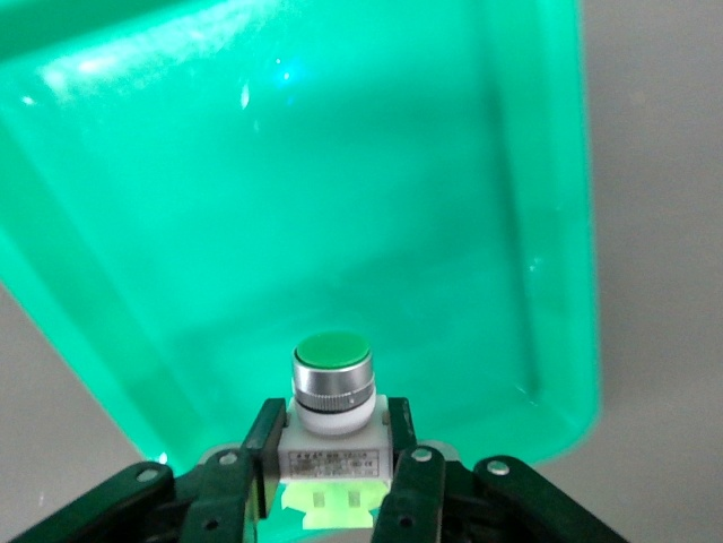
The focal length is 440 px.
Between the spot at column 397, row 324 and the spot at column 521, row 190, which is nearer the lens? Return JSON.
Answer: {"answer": "spot at column 521, row 190"}
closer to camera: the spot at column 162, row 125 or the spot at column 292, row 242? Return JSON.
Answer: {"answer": "spot at column 162, row 125"}
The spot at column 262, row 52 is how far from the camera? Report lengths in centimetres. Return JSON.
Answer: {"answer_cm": 18.9}
